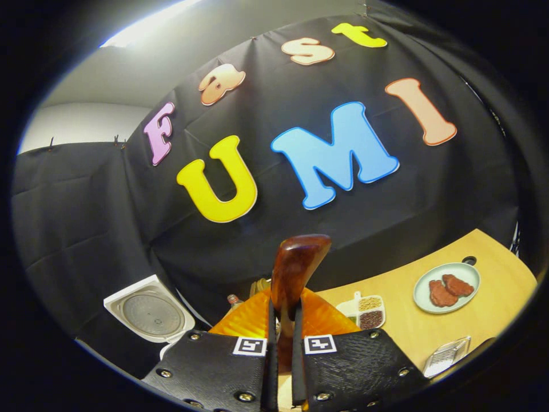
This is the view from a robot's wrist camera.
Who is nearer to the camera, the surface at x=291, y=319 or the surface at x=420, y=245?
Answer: the surface at x=291, y=319
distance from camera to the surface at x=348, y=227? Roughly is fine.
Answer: around 573 millimetres
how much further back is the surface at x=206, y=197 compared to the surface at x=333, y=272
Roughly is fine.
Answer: around 112 millimetres
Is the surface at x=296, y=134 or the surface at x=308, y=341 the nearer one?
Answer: the surface at x=308, y=341
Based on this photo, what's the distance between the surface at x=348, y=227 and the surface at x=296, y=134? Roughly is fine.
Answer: around 394 millimetres
